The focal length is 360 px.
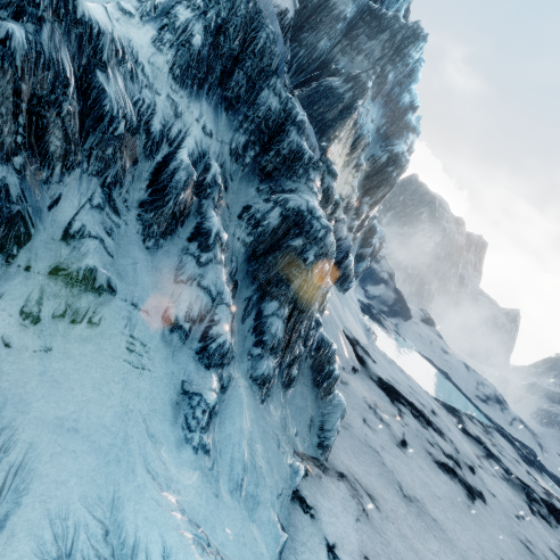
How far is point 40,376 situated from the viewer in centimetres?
260

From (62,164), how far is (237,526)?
12.7 ft

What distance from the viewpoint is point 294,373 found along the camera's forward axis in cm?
612

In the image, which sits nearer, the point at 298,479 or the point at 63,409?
the point at 63,409

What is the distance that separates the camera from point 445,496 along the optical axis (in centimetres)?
962

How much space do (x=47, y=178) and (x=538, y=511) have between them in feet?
66.1

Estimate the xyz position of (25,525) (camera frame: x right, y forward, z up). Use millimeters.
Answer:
(-1488, 1982, -1434)

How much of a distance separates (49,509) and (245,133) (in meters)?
5.37

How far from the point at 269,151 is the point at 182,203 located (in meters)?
2.41

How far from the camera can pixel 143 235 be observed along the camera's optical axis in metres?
3.93

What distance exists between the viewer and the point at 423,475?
380 inches

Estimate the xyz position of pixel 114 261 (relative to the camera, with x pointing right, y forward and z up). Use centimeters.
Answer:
(-165, 350, 18)

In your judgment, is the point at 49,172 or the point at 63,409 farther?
the point at 49,172

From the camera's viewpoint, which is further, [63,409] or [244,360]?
[244,360]

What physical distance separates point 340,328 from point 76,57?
12.2 meters

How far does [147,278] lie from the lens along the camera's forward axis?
150 inches

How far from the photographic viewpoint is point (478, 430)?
20.3m

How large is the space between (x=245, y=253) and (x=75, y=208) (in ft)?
8.44

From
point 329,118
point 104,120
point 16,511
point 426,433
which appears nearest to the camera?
point 16,511

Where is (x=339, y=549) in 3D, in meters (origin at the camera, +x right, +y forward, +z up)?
(0.76, 4.66, -3.47)

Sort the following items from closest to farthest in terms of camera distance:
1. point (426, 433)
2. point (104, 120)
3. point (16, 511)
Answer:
point (16, 511) → point (104, 120) → point (426, 433)

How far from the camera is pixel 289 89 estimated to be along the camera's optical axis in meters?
7.44

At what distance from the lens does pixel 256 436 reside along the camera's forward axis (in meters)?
4.57
